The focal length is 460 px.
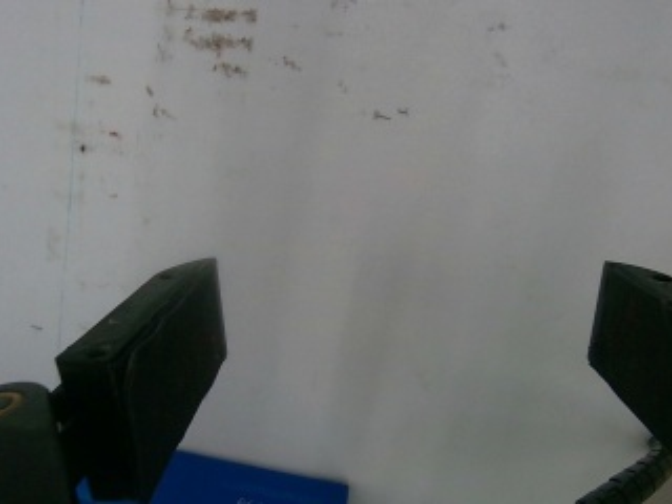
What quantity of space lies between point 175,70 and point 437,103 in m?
0.116

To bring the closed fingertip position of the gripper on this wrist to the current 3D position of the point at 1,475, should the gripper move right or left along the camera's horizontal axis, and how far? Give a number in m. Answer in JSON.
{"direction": "left", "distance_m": 0.052}

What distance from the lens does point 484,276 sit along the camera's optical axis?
0.205 m

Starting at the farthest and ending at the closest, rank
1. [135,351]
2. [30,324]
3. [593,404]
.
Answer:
[30,324]
[593,404]
[135,351]

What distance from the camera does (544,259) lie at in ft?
0.658

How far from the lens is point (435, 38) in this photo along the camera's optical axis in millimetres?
189

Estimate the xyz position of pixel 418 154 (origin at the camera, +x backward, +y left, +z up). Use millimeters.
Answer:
(-198, -36, 43)

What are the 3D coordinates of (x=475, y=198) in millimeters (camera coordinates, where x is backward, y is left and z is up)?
(-199, -62, 24)

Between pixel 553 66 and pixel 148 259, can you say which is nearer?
pixel 553 66

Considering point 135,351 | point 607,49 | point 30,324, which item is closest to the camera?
point 135,351

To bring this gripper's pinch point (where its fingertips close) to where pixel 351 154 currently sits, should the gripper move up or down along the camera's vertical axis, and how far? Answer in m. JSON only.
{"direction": "up", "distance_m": 0.051}

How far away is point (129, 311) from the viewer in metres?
0.074

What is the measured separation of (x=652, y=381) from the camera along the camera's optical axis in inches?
3.00

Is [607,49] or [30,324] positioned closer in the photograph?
[607,49]

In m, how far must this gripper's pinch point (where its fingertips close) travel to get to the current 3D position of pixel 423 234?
0.096

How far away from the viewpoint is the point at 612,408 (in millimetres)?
210

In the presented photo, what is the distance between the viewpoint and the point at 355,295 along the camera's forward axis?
21.4 cm

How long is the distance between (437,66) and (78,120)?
0.163m

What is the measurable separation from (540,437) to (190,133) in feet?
0.721

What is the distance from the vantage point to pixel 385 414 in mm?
224

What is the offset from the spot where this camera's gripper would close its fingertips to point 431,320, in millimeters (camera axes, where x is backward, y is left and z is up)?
(-99, -29, -24)

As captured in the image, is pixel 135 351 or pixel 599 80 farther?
pixel 599 80

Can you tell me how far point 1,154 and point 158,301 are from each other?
20.0 centimetres

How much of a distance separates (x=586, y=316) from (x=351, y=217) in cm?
11.7

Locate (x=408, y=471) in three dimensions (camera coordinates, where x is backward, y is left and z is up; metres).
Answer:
(-0.228, -0.037, -0.111)

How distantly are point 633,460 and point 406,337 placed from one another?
129 mm

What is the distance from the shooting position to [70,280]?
0.229m
